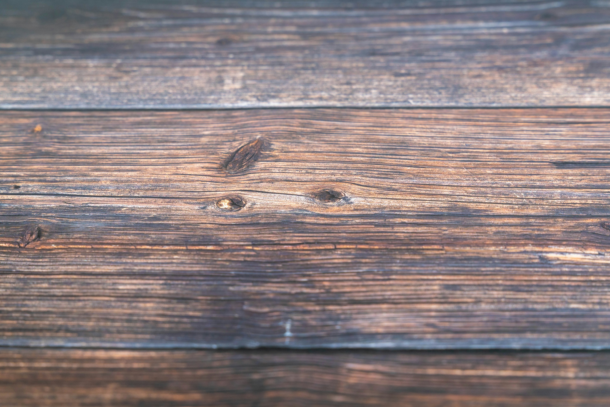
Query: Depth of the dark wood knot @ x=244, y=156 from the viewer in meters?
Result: approx. 0.264 m
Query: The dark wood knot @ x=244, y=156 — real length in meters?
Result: approx. 0.025 m
